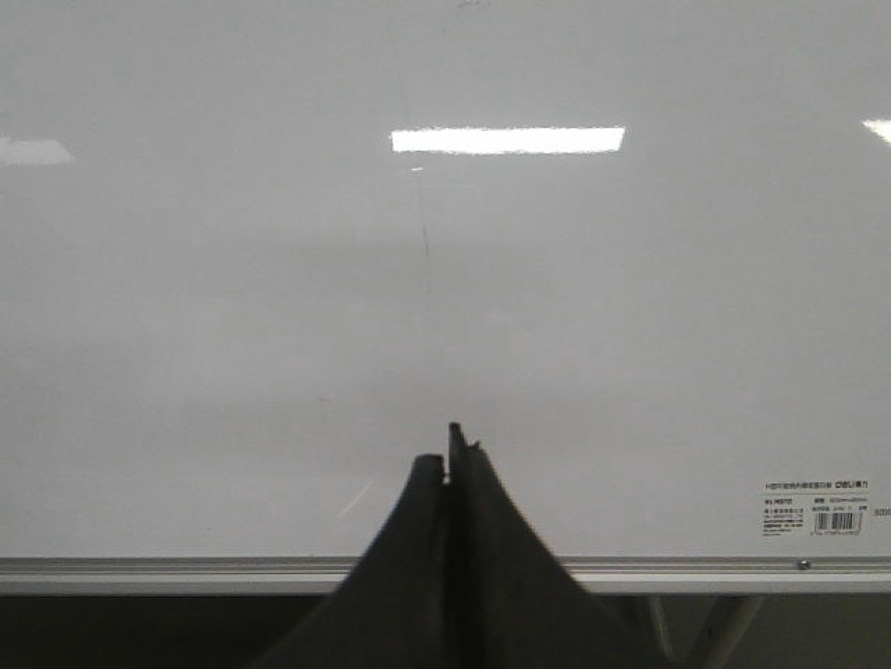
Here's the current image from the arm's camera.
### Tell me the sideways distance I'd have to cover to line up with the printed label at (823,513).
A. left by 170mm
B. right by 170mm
B.

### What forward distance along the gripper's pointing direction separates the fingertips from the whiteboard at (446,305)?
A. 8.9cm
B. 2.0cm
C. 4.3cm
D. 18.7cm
D.

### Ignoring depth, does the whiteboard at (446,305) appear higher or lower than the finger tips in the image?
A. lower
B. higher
B.

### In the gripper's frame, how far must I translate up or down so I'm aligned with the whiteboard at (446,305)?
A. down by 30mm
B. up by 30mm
A.

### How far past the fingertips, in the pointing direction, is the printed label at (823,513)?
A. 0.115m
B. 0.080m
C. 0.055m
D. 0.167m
D.

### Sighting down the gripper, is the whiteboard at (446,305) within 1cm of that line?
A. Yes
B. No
B.

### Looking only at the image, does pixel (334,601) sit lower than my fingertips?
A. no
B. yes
B.

